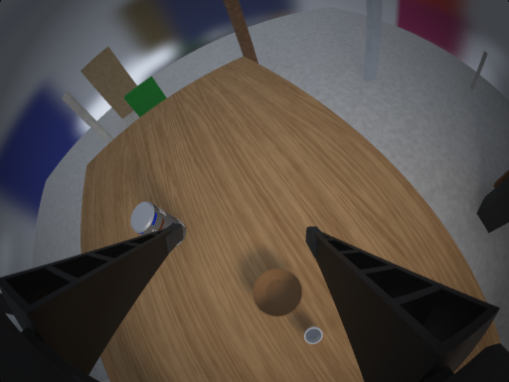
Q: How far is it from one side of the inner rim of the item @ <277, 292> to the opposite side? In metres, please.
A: ~0.083 metres.
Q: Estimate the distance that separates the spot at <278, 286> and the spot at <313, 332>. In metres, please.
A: ~0.111 metres.
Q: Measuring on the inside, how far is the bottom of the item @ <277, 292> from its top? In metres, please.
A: ~0.025 metres.
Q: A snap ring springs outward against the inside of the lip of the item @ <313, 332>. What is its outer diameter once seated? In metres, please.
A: ~0.027 metres.
